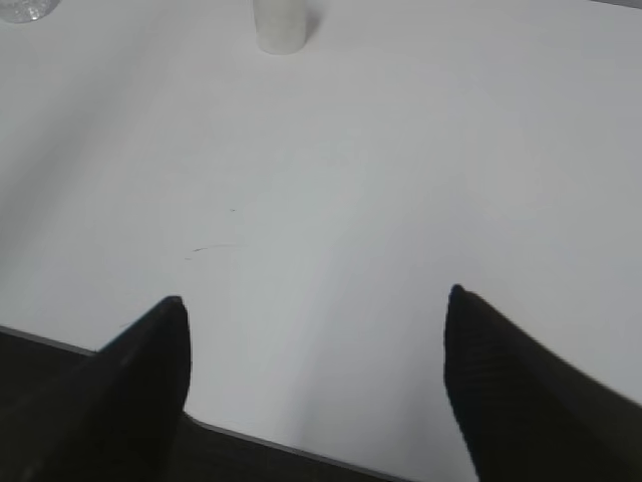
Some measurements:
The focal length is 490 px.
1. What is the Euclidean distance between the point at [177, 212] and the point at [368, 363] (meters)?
Around 0.197 m.
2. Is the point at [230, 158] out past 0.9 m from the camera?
no
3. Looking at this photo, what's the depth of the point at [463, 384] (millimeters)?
The point at [463, 384] sits about 111 mm away.
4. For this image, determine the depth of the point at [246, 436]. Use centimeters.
Roughly 31.2 cm from the viewpoint.
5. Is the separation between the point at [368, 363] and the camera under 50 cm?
yes
